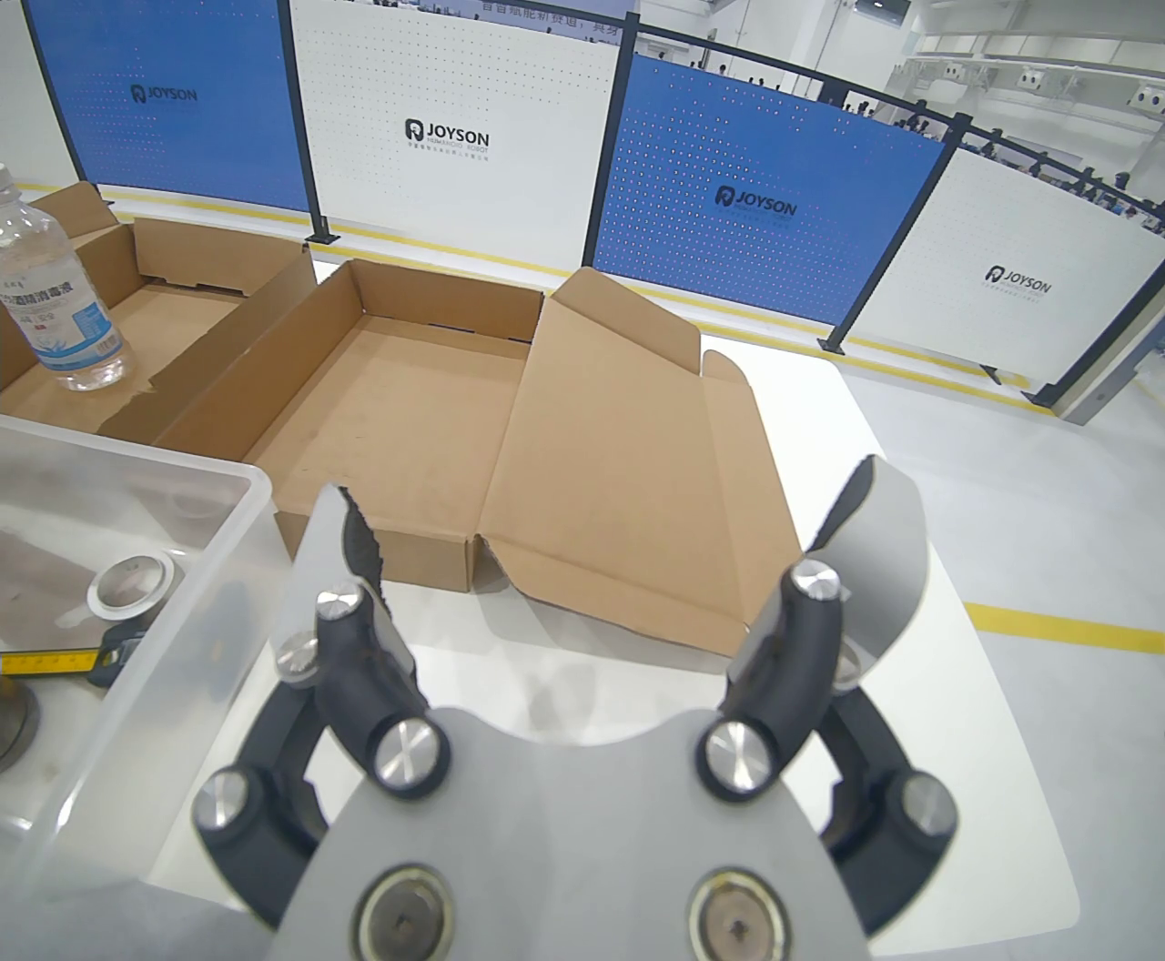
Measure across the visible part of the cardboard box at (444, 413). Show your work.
Physical size: about 48.2 cm
Edges: (227, 365), (780, 489)
Apparent size = sqrt((780 - 227)^2 + (489 - 365)^2) = 567 px
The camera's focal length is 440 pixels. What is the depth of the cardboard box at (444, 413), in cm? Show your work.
Depth = focal length * physical size / apparent size = 440 * 48.2 / 567 = 37.4 cm
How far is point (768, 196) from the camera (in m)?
2.016
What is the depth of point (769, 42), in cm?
224.1
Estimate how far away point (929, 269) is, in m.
2.122
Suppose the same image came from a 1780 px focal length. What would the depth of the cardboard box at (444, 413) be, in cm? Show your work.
Depth = focal length * physical size / apparent size = 1780 * 48.2 / 567 = 151.3 cm
